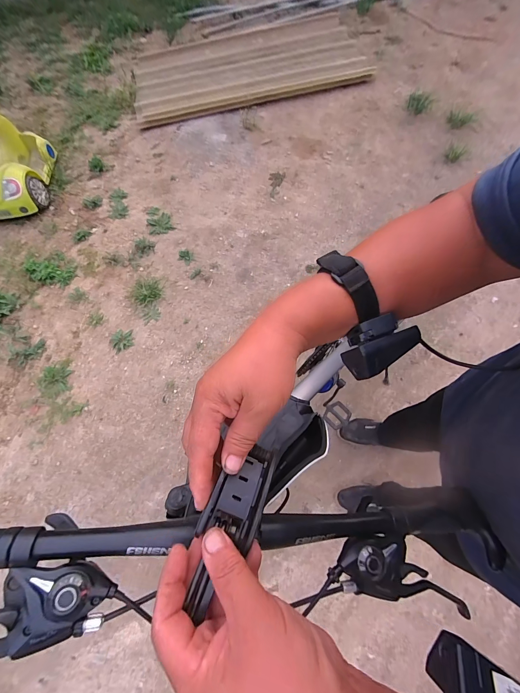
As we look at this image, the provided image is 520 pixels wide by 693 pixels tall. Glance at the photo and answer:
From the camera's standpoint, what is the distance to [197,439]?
0.220m

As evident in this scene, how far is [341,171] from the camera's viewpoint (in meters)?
1.748

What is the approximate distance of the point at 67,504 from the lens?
1.132 m

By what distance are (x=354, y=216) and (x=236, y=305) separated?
0.830 m

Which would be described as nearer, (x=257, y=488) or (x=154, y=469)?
(x=257, y=488)

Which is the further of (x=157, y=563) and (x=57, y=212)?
(x=57, y=212)

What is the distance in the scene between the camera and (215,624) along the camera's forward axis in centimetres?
19.8

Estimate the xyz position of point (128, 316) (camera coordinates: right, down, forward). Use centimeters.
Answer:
(-66.4, -15.1, 145.8)

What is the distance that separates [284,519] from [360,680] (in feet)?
0.436

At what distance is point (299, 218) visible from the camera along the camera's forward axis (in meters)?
1.628

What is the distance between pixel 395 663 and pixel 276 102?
9.452ft

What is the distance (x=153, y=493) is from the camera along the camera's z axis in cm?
114.8

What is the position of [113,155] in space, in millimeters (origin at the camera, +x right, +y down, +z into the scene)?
(-966, -1262, 1908)

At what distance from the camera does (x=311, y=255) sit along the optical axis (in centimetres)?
150.4

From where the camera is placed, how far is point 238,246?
1.592 meters

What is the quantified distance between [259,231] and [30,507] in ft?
5.494

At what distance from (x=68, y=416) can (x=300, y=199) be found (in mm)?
1633

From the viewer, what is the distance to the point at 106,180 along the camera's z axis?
6.055ft

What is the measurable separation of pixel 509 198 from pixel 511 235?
0.088 feet

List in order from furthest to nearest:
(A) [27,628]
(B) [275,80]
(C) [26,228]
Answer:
(B) [275,80] → (C) [26,228] → (A) [27,628]

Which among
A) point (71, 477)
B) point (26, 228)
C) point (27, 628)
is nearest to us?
point (27, 628)

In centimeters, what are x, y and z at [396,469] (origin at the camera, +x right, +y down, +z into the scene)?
(52.6, 47.4, 111.7)

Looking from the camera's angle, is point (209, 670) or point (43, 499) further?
point (43, 499)
